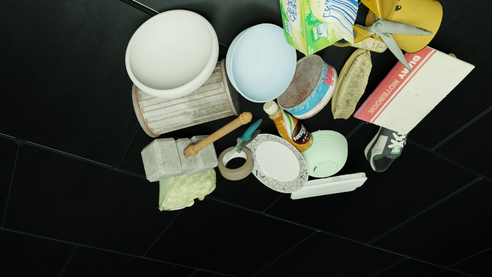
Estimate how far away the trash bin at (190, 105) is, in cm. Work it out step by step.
Edge pixels: (136, 116), (234, 88)
True size ≈ 21.8 cm
Size in the image = √((234 - 136)² + (116 - 88)²) = 102 px
Focal length ≈ 350 px
Distance = focal length · true size / size in the image = 350 · 21.8 / 102 = 74.8 cm
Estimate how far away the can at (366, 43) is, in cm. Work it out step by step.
Edge pixels: (354, 43), (385, 50)
True size ≈ 6.5 cm
Size in the image = √((385 - 354)² + (50 - 43)²) = 32 px
Distance = focal length · true size / size in the image = 350 · 6.5 / 32 = 71.1 cm
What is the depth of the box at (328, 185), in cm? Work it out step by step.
Edge pixels: (292, 192), (365, 181)
True size ≈ 21.4 cm
Size in the image = √((365 - 292)² + (192 - 181)²) = 74 px
Distance = focal length · true size / size in the image = 350 · 21.4 / 74 = 101.2 cm
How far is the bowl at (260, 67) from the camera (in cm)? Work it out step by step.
Edge pixels: (261, 23), (261, 102)
True size ≈ 15.9 cm
Size in the image = 102 - 23 = 79 px
Distance = focal length · true size / size in the image = 350 · 15.9 / 79 = 70.4 cm
